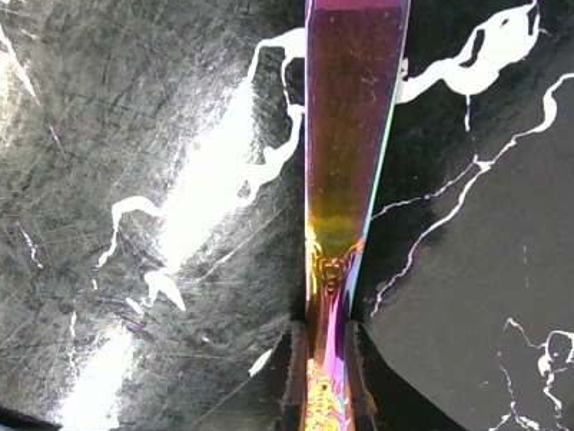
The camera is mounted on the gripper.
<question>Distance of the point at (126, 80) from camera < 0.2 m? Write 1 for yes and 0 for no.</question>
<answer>1</answer>
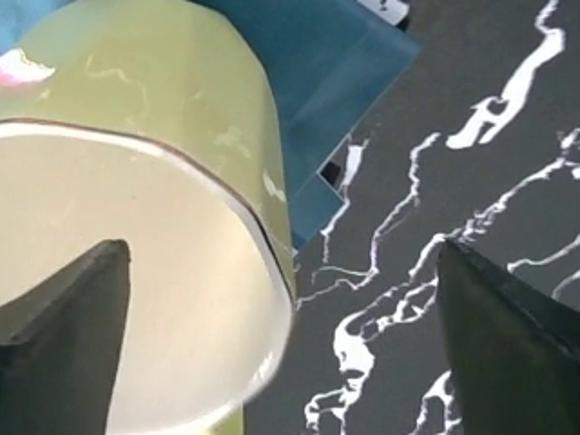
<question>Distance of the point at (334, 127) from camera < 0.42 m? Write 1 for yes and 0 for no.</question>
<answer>1</answer>
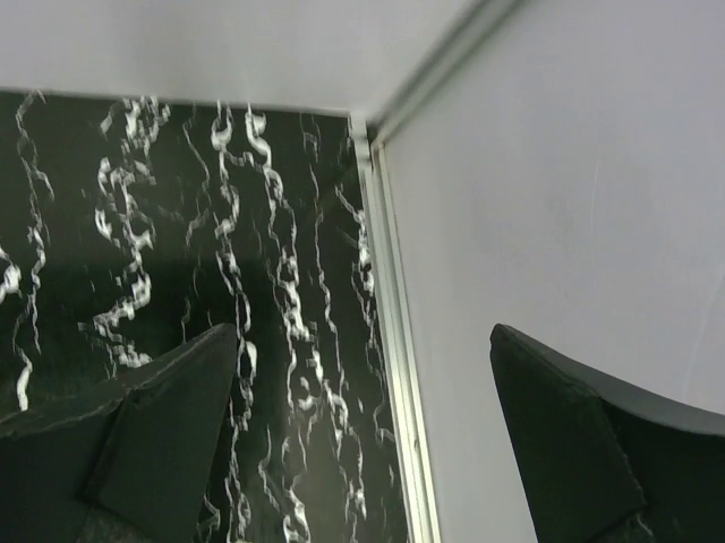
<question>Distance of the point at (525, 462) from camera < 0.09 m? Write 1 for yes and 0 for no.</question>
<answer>0</answer>
